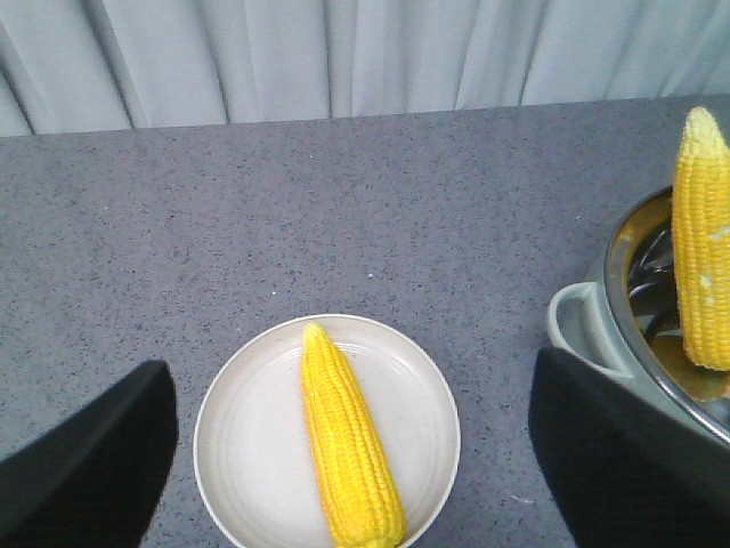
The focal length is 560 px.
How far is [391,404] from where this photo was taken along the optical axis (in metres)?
0.45

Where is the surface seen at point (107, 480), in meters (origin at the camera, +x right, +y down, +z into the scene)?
(-0.038, 0.036, 0.089)

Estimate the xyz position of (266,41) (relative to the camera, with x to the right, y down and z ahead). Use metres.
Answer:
(-0.095, -0.229, 0.624)

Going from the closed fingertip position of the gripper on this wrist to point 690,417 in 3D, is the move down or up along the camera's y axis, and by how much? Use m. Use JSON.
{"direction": "down", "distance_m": 0.059}

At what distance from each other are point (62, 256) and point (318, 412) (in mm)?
334

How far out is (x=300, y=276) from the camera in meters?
0.55

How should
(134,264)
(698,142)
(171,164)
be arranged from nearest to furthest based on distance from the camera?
(698,142) → (134,264) → (171,164)

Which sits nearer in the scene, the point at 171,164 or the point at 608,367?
the point at 608,367

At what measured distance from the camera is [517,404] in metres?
0.46

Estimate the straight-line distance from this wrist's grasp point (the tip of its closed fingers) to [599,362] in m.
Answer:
0.29

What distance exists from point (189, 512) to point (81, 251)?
29.5 centimetres

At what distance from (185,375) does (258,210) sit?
0.20 meters

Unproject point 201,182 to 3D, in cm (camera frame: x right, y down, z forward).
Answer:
(-17.0, -7.6, 63.9)

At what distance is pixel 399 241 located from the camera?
1.883 feet

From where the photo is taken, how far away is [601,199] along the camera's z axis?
60.4 cm

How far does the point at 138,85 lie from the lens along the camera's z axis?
2.153ft

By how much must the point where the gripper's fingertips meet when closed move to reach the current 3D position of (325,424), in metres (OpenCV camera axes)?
(-0.019, 0.091, 0.275)

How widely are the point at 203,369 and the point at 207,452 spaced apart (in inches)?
3.38

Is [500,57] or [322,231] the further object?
[500,57]

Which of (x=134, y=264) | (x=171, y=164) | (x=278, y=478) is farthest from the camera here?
(x=171, y=164)

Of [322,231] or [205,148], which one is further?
[205,148]

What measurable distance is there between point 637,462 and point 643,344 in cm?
29.1

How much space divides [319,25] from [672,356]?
1.541 feet

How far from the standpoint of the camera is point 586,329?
1.215 feet

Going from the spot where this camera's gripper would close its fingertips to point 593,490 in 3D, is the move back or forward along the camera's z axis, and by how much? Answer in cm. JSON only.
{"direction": "back", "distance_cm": 2.4}

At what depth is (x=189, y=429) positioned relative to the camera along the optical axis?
1.470ft

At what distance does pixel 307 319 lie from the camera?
0.48m
